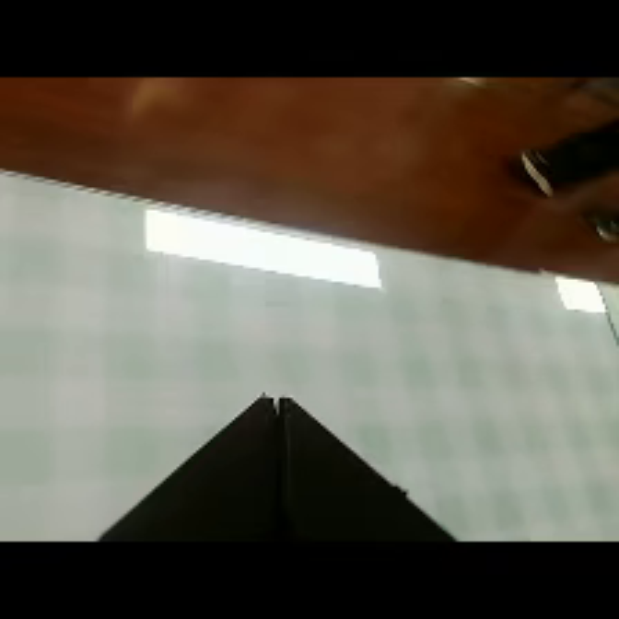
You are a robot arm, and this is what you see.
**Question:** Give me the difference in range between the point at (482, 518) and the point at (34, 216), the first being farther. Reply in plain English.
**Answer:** Depth difference is 10.3 centimetres.

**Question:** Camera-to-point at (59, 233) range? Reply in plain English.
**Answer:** Around 53.7 centimetres.

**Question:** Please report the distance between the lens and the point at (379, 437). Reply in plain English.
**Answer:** The point at (379, 437) sits about 61.5 centimetres away.

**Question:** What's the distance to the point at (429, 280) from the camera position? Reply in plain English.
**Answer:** About 75.0 centimetres.

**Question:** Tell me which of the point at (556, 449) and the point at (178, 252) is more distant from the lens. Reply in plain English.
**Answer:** My answer is the point at (556, 449).

